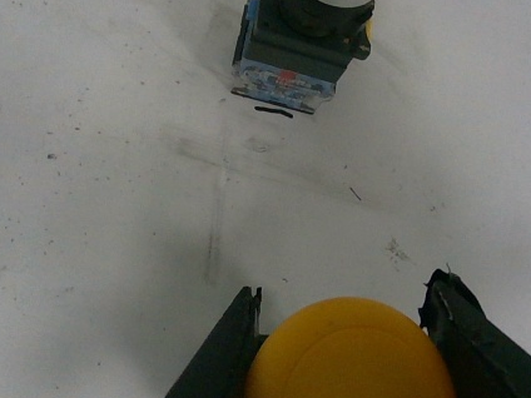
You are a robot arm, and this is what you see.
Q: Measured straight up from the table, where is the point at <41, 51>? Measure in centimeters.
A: ~0.0 cm
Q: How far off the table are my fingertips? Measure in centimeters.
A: ~6.7 cm
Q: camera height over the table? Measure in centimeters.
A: ~16.4 cm
